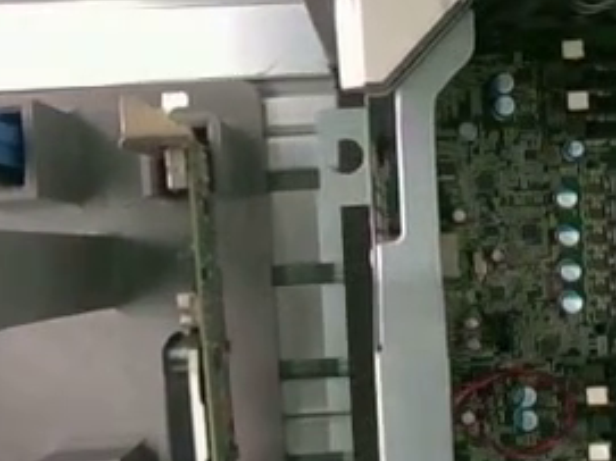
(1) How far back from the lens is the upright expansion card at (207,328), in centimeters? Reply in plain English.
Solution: 30.7 cm, roughly.
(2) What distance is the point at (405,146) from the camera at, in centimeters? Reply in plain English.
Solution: I'd say 22.4 cm.
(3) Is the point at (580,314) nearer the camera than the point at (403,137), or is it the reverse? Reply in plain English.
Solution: The closer one is the point at (403,137).
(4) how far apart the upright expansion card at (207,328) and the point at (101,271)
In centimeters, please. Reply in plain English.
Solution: Roughly 7.4 cm in a straight line.
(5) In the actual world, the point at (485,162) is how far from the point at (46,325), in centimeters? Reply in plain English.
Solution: They're about 19.2 cm apart.
